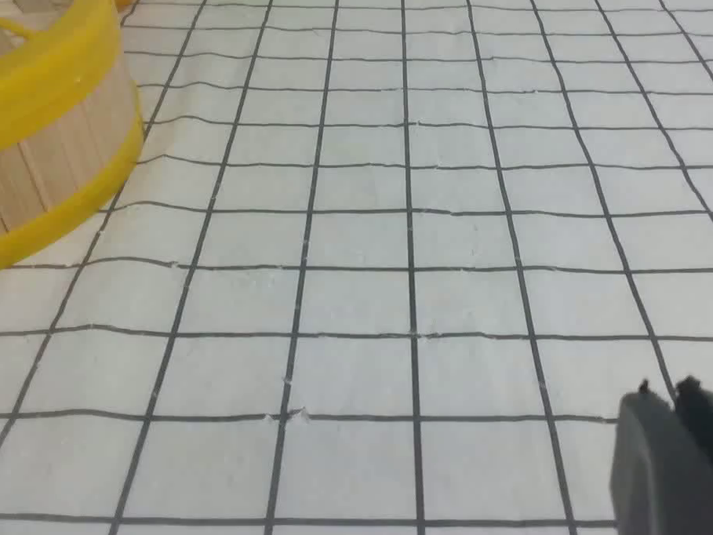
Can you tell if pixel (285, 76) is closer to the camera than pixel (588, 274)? nope
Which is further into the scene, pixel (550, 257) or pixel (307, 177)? Pixel (307, 177), by depth.
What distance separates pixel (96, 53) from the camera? Somewhere near 33.9 cm.
